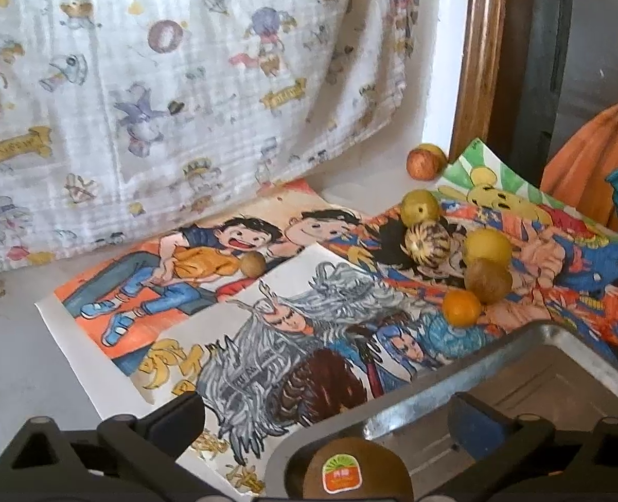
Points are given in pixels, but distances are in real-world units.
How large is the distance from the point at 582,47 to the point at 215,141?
2.757 feet

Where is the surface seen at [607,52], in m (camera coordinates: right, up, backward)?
(0.660, 0.489, -0.583)

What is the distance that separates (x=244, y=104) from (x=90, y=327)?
0.285 metres

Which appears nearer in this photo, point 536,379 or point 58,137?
point 536,379

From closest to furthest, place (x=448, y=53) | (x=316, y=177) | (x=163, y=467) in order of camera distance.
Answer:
1. (x=163, y=467)
2. (x=316, y=177)
3. (x=448, y=53)

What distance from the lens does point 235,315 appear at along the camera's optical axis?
323 millimetres

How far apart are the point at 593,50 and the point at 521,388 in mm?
836

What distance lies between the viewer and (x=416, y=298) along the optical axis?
363 millimetres

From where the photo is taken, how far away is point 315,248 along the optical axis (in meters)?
0.422

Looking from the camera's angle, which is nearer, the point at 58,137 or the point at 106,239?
the point at 58,137

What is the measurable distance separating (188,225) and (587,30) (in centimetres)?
93.5

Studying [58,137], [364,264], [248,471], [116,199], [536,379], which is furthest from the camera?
[364,264]

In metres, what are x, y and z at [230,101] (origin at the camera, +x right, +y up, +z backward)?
(-0.087, 0.168, -0.396)

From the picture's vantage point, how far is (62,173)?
0.980 ft

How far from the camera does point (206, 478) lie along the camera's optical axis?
18.2 centimetres

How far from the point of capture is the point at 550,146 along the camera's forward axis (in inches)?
30.62

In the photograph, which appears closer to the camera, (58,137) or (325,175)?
(58,137)

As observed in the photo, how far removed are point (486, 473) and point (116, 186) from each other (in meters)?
0.374

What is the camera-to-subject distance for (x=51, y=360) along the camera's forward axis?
26.9 cm

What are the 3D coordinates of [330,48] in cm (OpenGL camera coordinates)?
(2.5, 27.3, -46.0)

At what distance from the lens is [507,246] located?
0.390m

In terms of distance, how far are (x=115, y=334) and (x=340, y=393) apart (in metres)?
0.195

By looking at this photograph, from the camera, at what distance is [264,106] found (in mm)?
430
